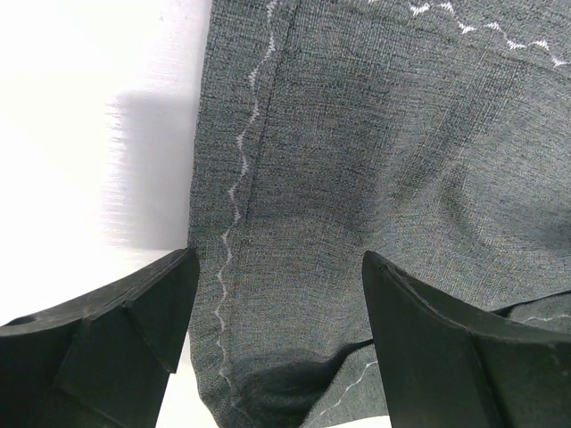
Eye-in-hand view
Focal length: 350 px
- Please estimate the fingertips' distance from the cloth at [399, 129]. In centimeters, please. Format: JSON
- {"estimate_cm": 7.1}
